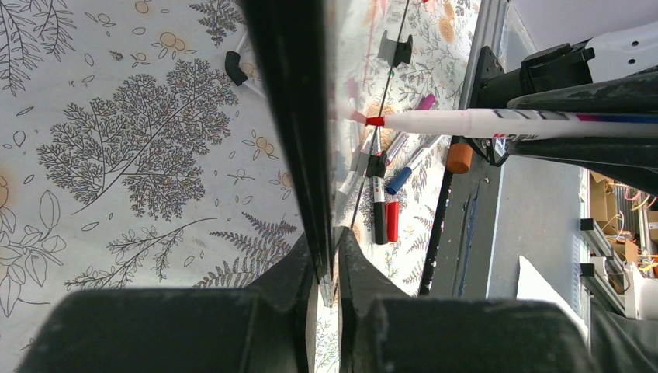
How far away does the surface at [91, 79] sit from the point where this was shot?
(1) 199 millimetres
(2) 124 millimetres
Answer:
(1) 199 millimetres
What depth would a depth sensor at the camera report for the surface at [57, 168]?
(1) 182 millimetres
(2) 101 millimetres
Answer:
(1) 182 millimetres
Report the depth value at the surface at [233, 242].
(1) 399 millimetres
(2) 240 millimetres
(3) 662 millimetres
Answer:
(2) 240 millimetres
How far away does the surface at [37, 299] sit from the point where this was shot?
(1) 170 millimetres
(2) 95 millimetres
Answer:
(1) 170 millimetres
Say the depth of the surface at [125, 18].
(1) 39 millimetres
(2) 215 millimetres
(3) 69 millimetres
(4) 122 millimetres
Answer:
(2) 215 millimetres
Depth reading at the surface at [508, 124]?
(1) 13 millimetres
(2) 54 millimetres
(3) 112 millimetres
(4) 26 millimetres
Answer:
(3) 112 millimetres
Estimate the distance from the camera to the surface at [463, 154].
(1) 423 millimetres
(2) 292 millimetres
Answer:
(1) 423 millimetres
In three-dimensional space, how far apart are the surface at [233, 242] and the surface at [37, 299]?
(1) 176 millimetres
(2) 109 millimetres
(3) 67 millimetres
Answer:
(2) 109 millimetres
